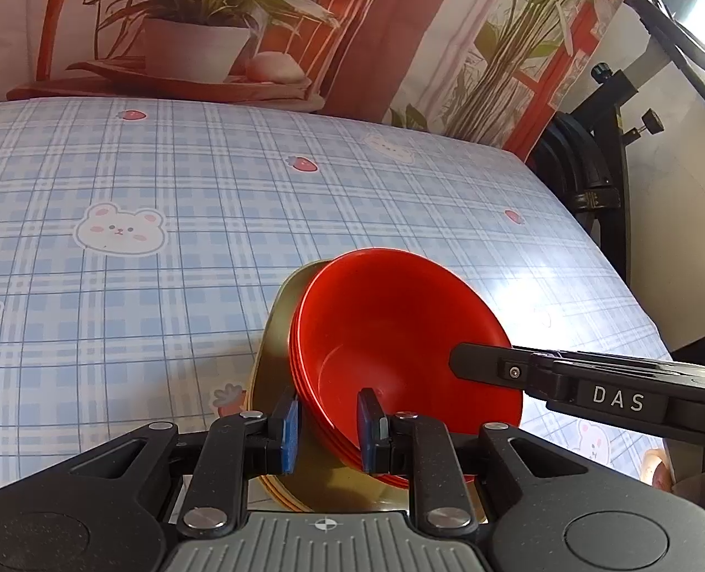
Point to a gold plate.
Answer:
(278,344)

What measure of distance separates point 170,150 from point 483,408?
31.7cm

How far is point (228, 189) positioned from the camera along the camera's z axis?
318mm

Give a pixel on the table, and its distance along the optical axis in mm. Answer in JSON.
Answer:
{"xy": [86, 277], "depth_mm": 215}

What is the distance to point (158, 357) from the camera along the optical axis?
8.05 inches

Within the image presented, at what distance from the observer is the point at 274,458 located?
9.5 centimetres

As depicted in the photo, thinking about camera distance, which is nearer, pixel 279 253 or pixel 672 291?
pixel 279 253

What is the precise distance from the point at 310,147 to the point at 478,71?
414 millimetres

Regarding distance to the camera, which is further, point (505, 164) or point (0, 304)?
point (505, 164)

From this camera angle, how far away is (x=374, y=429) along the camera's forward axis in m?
0.108

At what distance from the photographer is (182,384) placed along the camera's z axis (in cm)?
20.1

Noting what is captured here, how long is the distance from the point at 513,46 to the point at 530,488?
0.744 metres

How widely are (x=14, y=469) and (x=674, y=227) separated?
1271 mm

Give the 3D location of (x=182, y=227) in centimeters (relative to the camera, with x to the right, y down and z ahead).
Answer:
(-11.9, -4.2, 27.2)

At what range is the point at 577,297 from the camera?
422 millimetres

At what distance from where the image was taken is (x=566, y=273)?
44.8 cm

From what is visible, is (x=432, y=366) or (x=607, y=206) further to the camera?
(x=607, y=206)

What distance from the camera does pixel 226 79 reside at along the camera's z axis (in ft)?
1.606

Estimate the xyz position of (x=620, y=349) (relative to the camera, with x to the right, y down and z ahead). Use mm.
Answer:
(309, 70, 398)
